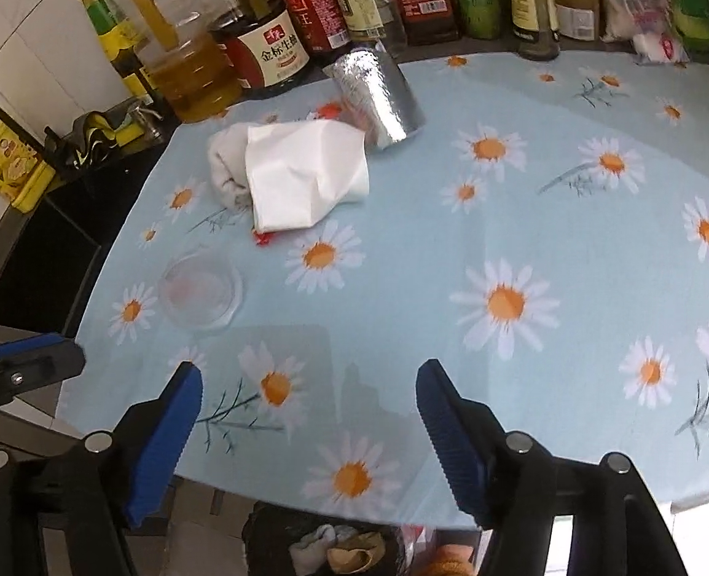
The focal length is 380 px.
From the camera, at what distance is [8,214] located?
0.531 metres

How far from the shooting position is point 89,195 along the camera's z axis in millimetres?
570

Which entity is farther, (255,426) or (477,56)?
(477,56)

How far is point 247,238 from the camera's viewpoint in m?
0.303

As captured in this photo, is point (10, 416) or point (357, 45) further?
point (10, 416)

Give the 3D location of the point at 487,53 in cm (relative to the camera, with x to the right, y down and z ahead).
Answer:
(16.0, -26.1, 34.9)

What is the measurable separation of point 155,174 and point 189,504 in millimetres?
1100

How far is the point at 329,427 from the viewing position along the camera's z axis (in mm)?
207

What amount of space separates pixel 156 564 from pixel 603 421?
1.360m

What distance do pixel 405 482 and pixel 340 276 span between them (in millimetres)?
140

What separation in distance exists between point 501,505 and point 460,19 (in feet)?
1.578

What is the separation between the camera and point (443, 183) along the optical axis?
0.896ft

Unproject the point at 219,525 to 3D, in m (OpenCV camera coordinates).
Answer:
(-0.402, 0.762, 0.970)

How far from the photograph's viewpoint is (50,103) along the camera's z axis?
517 mm

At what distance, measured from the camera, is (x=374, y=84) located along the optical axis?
26.5cm

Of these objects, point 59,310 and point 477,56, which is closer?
point 477,56

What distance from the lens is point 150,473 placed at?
0.072 meters

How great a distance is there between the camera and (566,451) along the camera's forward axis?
16.3 centimetres

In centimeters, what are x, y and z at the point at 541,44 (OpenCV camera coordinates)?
(20.7, -24.8, 30.0)

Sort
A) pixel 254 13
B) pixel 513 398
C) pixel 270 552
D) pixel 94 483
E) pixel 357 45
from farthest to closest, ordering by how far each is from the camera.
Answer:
pixel 270 552 → pixel 357 45 → pixel 254 13 → pixel 513 398 → pixel 94 483

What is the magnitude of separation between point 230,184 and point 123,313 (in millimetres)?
159

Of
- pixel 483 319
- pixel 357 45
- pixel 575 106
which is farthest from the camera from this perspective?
pixel 357 45

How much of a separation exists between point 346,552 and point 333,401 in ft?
1.429
